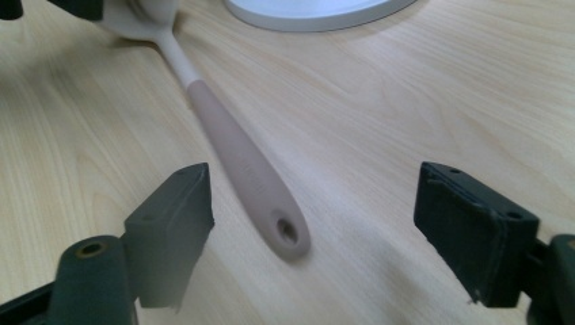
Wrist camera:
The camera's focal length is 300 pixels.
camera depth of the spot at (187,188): 3.2 inches
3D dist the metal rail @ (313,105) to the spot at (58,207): Not in frame
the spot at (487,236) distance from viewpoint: 2.7 inches
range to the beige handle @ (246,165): 6.6 inches
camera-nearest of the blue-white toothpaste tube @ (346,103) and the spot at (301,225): Not found
